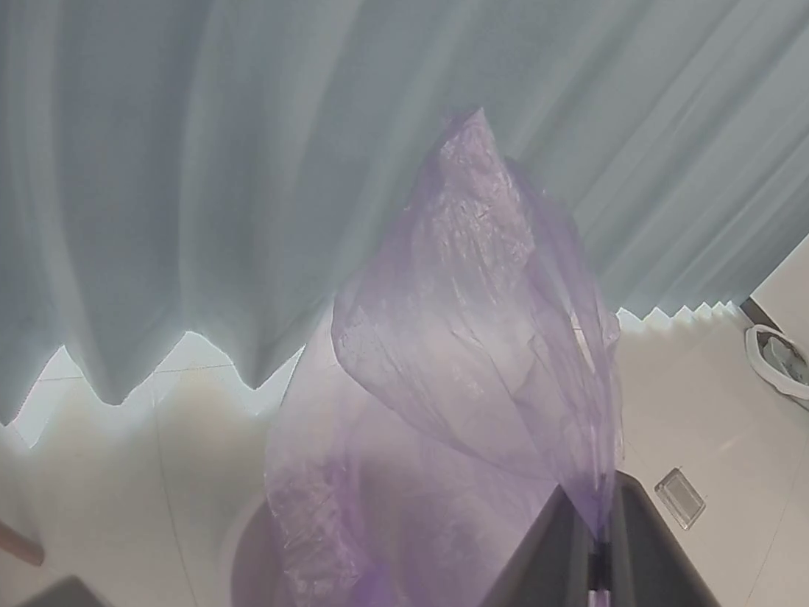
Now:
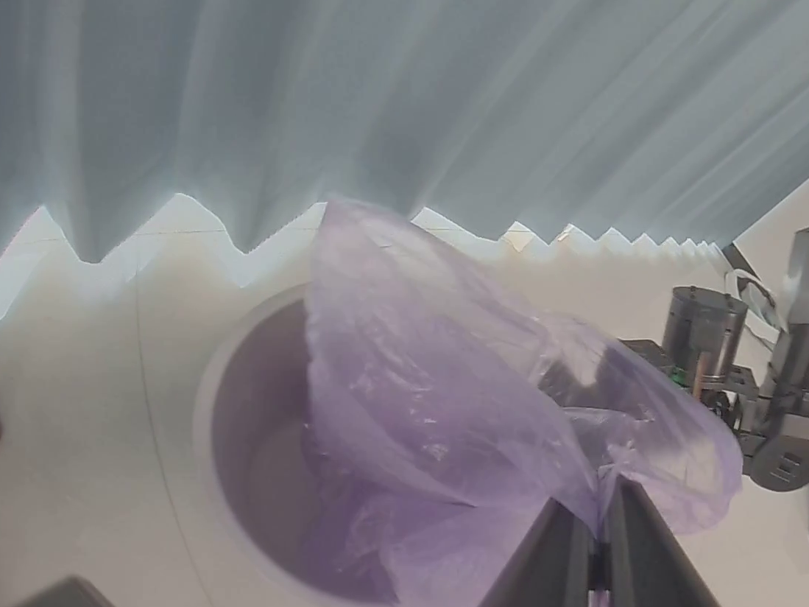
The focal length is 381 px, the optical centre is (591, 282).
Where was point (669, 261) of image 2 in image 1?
[684, 329]
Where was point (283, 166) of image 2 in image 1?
[278, 313]
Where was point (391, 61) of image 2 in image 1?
[370, 200]
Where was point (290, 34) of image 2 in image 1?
[259, 207]
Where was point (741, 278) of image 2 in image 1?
[762, 332]
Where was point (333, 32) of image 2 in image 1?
[299, 198]
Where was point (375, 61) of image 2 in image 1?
[354, 202]
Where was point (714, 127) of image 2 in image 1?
[709, 201]
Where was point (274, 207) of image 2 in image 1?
[276, 347]
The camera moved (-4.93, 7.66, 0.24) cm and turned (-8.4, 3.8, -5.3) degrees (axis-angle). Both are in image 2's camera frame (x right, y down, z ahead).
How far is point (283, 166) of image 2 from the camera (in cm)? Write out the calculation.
In image 1: (278, 313)
Lens distortion: too large to triangulate
Estimated depth ~ 33.5 cm
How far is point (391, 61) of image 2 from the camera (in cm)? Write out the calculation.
In image 1: (370, 200)
Lens distortion: too large to triangulate
Estimated depth ~ 38.7 cm
